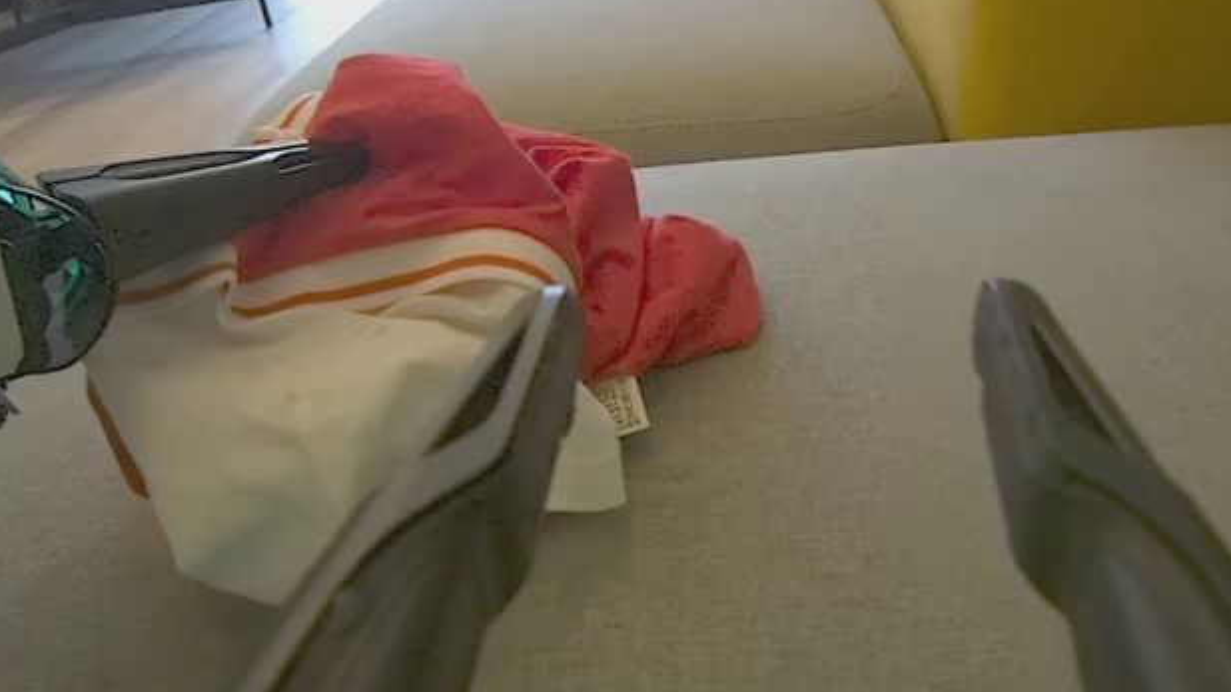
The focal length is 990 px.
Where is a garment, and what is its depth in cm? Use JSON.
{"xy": [284, 355], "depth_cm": 26.9}
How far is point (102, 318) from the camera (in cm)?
24.7
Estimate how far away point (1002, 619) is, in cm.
25.9
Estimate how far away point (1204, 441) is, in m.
0.308
